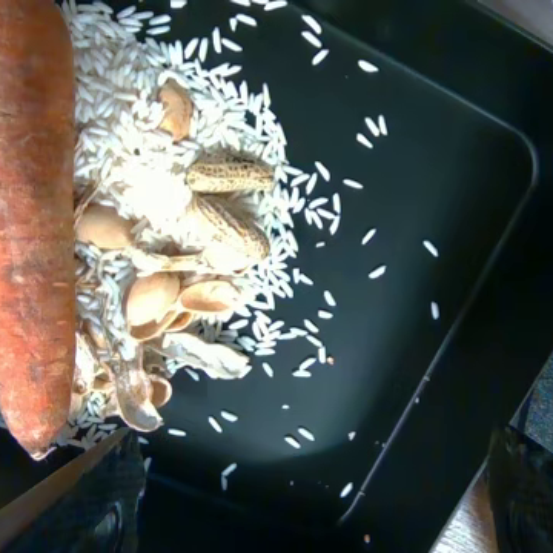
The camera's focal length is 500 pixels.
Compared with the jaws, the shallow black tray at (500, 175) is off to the right.
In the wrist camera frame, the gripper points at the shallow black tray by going up.
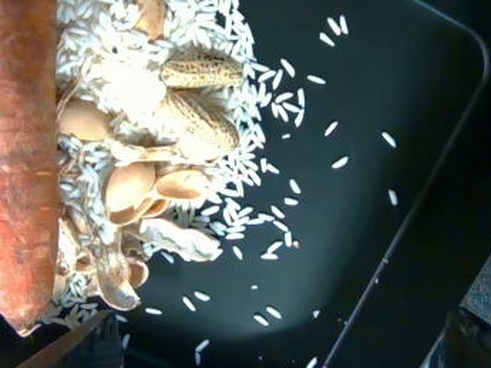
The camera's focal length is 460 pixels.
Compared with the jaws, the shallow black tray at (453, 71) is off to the right.
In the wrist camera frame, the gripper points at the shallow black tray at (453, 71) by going up.
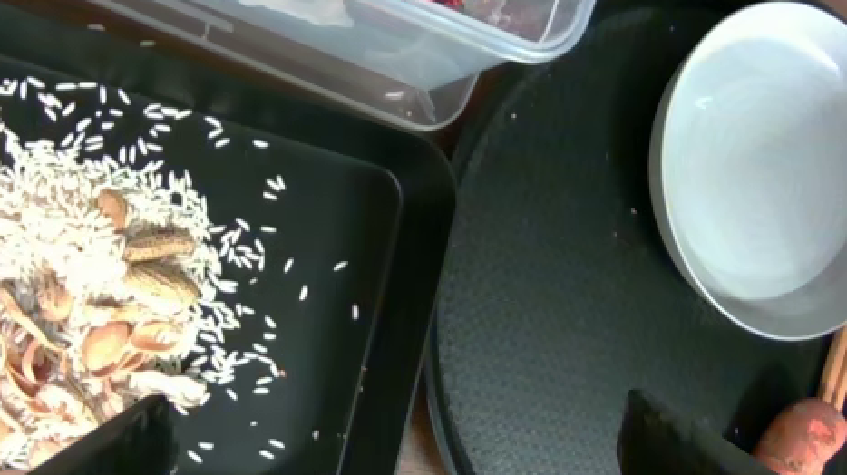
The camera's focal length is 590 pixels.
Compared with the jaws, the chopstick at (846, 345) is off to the right.
